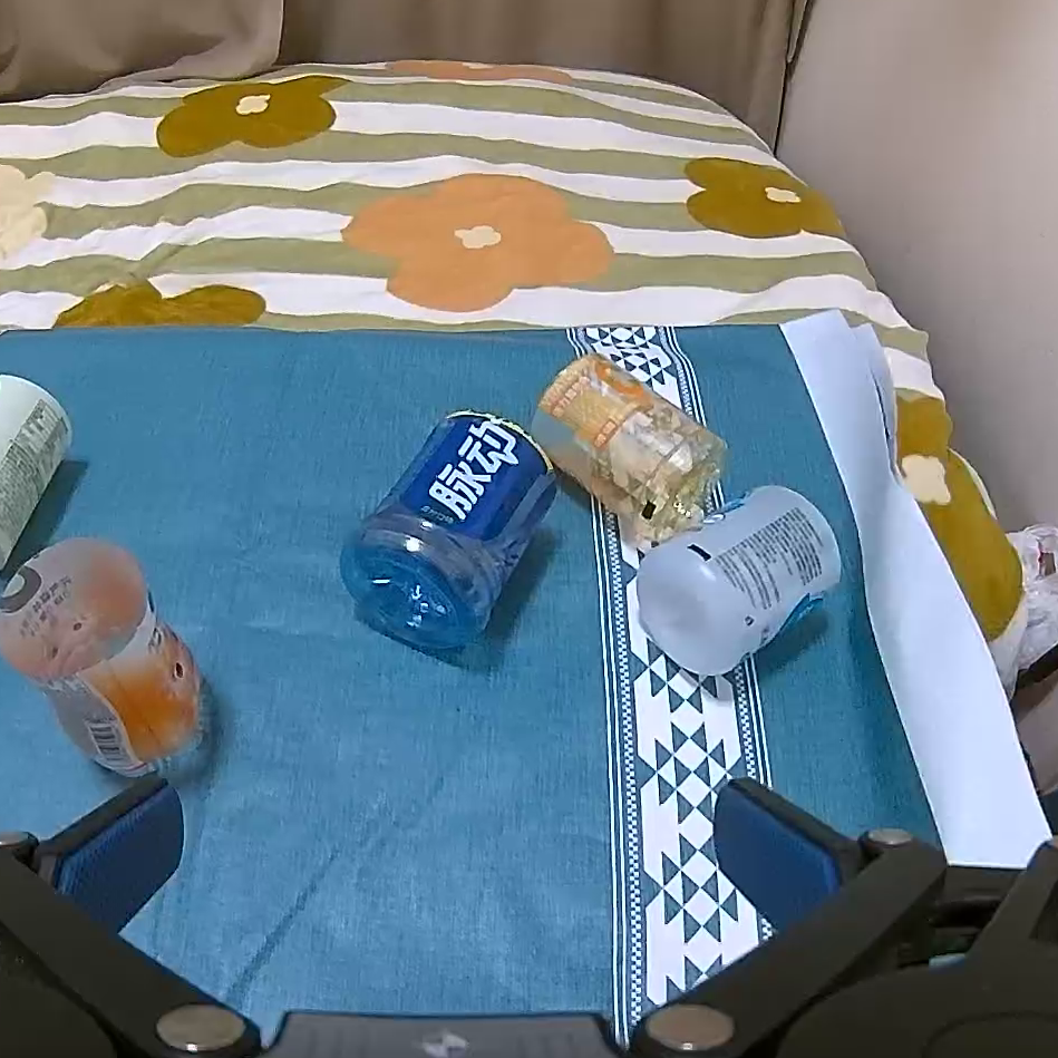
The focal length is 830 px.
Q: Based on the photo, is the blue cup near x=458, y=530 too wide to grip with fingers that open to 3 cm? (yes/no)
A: Yes
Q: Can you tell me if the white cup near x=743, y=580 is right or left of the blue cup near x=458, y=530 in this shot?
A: Right
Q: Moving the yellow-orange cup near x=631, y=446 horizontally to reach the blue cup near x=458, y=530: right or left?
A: Left
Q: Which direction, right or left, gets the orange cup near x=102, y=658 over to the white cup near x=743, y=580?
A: Right
